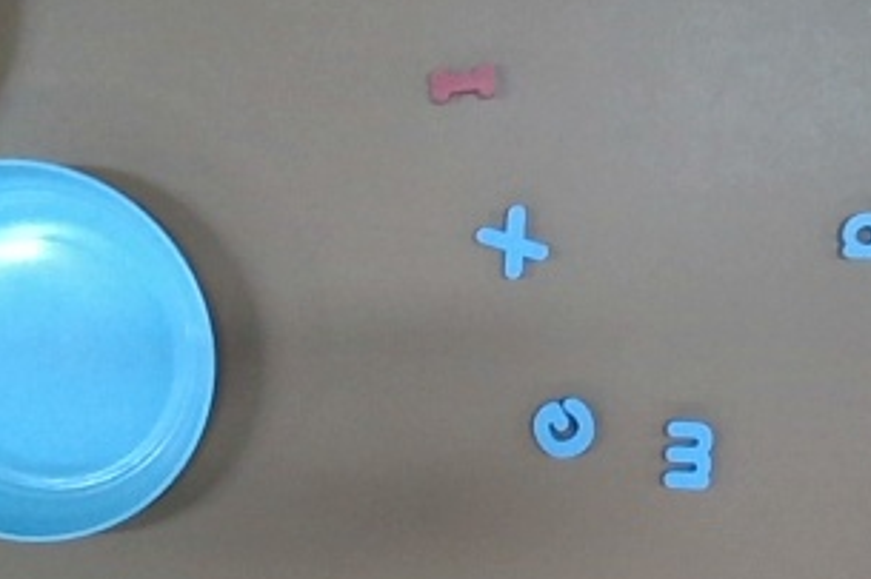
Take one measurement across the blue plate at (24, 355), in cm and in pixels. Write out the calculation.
Physical span: about 19.6 cm
Edge pixels: (24, 161), (24, 540)
Span in the image = 540 - 161 = 379 px
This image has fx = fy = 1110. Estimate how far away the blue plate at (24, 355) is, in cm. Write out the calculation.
Distance = focal length * physical span / span in the image = 1110 * 19.6 / 379 = 57.4 cm
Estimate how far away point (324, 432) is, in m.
0.59
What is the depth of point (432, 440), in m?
0.59
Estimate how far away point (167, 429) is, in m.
0.58
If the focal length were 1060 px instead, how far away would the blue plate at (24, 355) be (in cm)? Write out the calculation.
Distance = focal length * physical span / span in the image = 1060 * 19.6 / 379 = 54.8 cm
